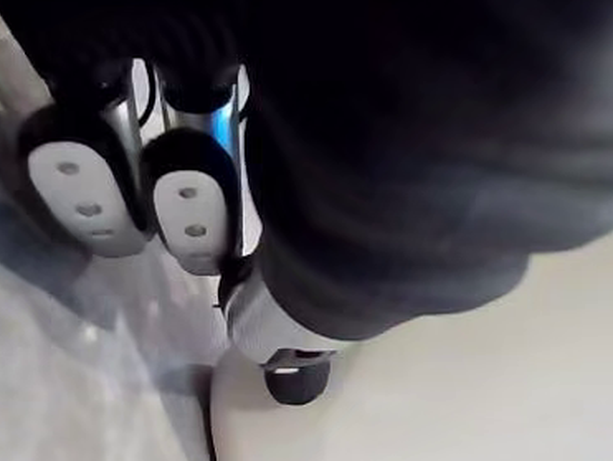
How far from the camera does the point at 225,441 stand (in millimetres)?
116

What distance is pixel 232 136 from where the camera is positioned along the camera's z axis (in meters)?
0.102

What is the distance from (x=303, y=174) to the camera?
0.194ft

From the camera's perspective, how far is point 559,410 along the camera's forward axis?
0.105 meters

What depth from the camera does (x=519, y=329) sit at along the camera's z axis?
109 mm

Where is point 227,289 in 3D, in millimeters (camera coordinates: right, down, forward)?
(-18, 14, 110)

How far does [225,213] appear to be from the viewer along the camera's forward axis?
0.103m

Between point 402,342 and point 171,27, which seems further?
point 402,342

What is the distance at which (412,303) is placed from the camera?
0.067 m

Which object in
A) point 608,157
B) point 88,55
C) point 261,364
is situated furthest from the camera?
point 261,364

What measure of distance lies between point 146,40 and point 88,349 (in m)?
0.054

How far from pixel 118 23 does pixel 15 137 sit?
0.032m

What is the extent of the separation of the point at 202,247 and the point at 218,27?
2.02 inches

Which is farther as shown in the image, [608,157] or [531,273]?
[531,273]

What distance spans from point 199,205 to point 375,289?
1.89 inches

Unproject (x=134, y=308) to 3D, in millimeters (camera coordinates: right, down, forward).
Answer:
(-38, 17, 104)

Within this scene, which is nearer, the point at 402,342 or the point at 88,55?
the point at 88,55

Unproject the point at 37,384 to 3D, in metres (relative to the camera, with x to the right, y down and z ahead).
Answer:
(-0.043, 0.025, 0.075)

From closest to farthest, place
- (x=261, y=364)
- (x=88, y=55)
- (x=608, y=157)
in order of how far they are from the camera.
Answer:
1. (x=608, y=157)
2. (x=88, y=55)
3. (x=261, y=364)

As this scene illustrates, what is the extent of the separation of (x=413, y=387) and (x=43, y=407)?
0.075 meters

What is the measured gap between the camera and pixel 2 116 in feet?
0.287

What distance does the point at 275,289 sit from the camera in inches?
3.19
